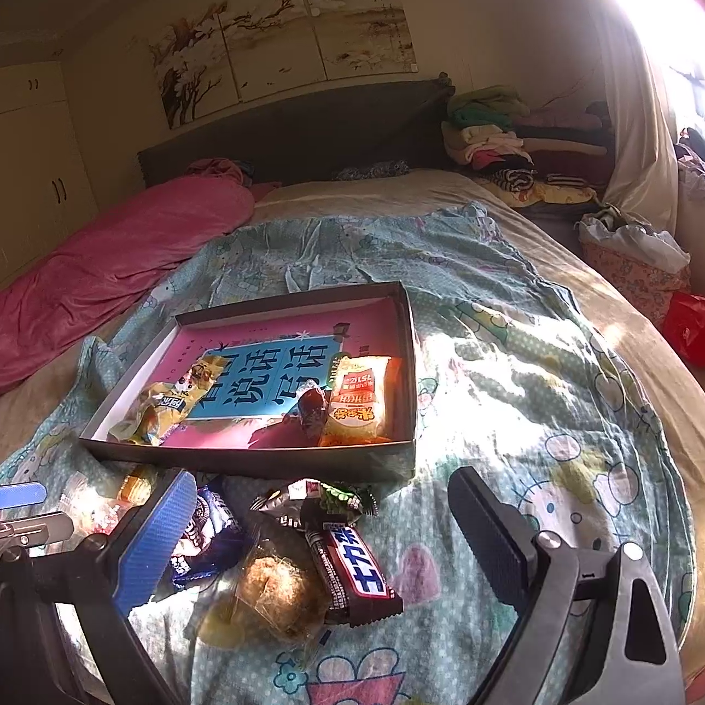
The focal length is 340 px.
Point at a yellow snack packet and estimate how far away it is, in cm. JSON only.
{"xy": [162, 405], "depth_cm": 27.4}
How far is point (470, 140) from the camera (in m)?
1.212
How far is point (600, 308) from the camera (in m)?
0.299
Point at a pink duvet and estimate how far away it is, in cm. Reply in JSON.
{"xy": [114, 259], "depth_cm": 65.7}
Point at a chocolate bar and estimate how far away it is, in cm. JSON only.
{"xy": [360, 592], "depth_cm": 13.8}
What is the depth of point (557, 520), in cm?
15.7
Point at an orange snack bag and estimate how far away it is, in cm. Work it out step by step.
Location: (362, 390)
Opposite edges: (330, 399), (390, 404)
Size in pixels = sqrt((390 - 330)^2 + (404 - 399)^2) = 60 px
Physical size: about 4.2 cm
Distance = focal length * physical size / size in pixels = 340 * 4.2 / 60 = 23.8 cm
